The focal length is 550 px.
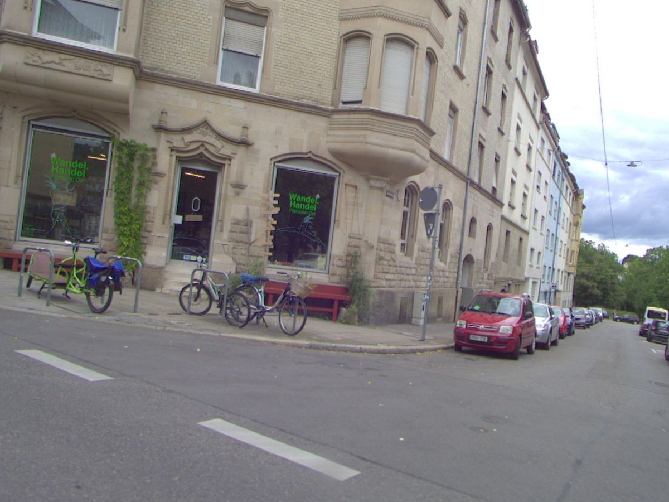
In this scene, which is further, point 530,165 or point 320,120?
point 530,165

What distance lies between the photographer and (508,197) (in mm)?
30729

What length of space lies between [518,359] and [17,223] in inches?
473

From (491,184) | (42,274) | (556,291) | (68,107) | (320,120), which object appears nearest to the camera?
(42,274)

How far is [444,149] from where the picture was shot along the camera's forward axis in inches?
772

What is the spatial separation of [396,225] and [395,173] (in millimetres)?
1676

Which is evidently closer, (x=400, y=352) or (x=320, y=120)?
(x=400, y=352)

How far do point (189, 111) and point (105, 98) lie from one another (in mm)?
1968

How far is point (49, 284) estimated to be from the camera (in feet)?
31.0

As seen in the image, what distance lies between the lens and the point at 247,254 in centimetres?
1453

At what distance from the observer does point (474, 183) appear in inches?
921

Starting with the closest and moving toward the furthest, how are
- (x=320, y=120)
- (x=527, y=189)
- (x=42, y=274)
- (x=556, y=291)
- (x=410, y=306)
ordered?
(x=42, y=274) → (x=320, y=120) → (x=410, y=306) → (x=527, y=189) → (x=556, y=291)

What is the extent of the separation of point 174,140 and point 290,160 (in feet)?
9.64

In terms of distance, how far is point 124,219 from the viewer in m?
13.6

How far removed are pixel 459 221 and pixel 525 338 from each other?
973cm

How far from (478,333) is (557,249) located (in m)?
48.1

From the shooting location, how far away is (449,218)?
70.4 ft

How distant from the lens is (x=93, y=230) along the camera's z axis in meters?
13.8

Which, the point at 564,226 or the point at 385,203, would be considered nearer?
the point at 385,203

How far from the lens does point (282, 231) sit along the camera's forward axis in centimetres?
2058

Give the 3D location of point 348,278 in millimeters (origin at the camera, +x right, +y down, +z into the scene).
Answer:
(417, 728, 15065)

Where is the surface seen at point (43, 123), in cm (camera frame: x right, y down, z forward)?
(-675, -287, 1341)

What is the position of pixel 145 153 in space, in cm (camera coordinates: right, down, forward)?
(-458, -230, 1382)
